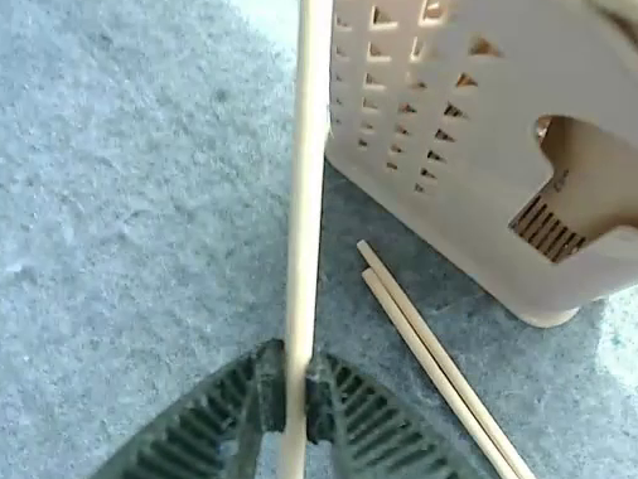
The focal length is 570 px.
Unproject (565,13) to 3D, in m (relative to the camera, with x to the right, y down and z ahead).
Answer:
(0.051, -0.047, 0.119)

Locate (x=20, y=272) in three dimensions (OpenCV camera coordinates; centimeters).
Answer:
(-13.5, 1.5, 26.2)

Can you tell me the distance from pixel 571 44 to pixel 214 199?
182mm

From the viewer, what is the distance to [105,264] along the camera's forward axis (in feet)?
0.863

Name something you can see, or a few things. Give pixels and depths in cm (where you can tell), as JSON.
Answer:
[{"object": "wooden chopstick", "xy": [307, 178]}, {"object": "basket", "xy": [417, 116], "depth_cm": 19.2}]

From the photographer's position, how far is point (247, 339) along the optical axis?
252mm

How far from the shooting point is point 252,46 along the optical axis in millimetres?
297

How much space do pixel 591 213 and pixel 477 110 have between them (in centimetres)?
5.0

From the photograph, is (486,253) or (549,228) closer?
(549,228)

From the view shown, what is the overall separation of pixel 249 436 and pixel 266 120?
0.675 feet

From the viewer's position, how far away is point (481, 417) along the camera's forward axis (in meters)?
0.238

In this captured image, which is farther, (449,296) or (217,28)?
(217,28)

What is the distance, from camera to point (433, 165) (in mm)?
210

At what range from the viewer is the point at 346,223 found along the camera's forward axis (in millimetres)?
268

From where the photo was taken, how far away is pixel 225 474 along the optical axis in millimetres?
89

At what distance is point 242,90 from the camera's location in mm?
289

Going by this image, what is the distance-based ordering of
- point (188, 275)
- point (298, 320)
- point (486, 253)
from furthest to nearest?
1. point (188, 275)
2. point (486, 253)
3. point (298, 320)

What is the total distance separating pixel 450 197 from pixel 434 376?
0.258 feet
